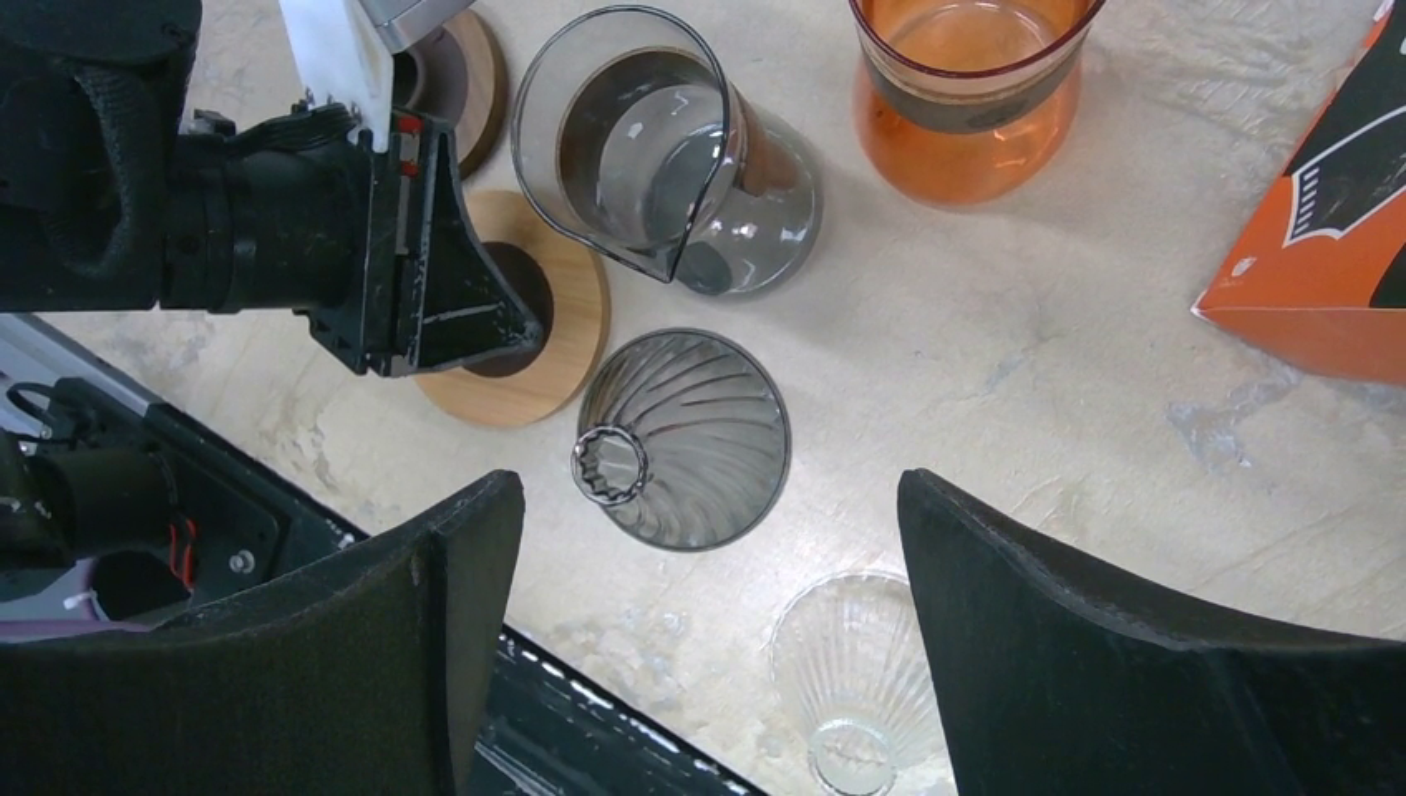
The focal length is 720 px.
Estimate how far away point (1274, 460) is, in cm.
28.3
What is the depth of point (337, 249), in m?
0.249
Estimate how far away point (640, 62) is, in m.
0.238
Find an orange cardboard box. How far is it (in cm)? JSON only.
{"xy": [1305, 294], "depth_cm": 22.1}
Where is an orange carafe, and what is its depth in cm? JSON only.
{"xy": [944, 95], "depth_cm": 20.9}
